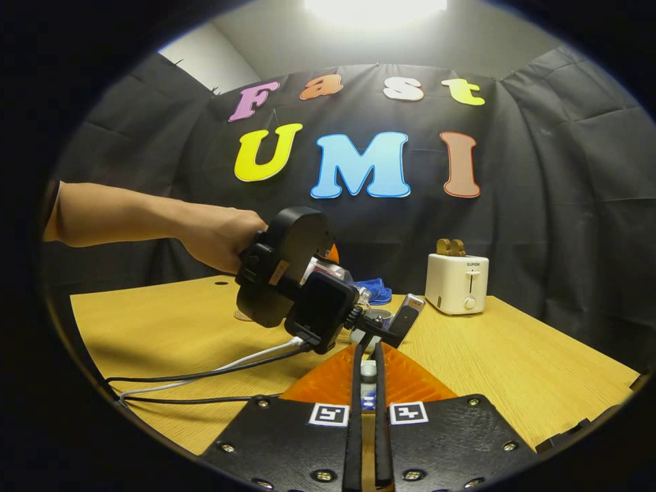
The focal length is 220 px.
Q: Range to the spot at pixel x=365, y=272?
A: That's 75.5 cm.
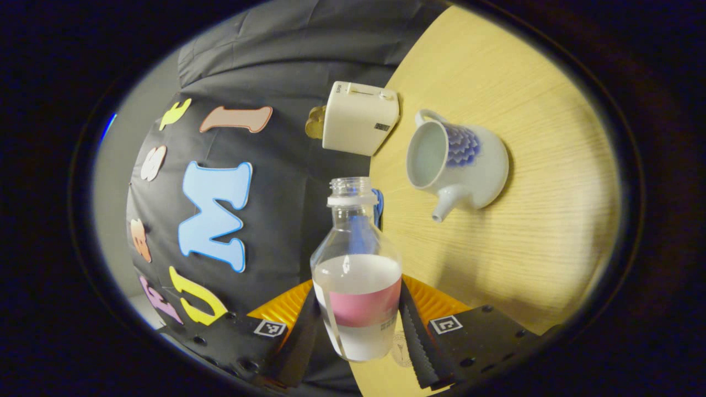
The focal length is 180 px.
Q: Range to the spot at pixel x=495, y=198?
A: That's 11.6 cm.
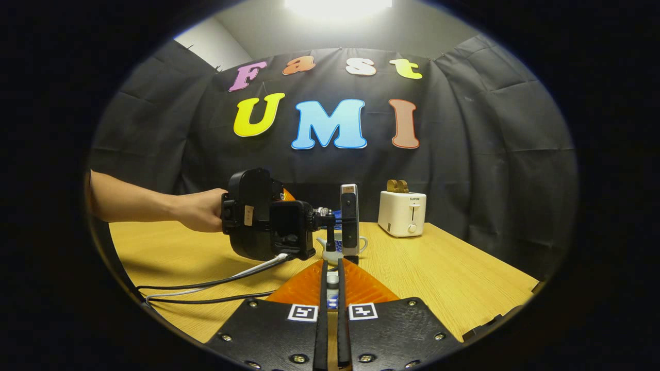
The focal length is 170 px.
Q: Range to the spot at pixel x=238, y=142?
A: That's 76.4 cm.
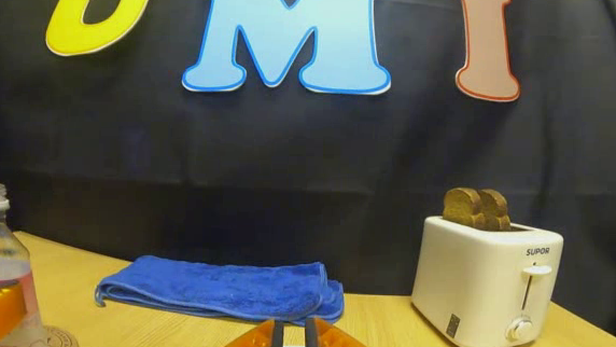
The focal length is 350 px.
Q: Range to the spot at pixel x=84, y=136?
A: That's 56.3 cm.
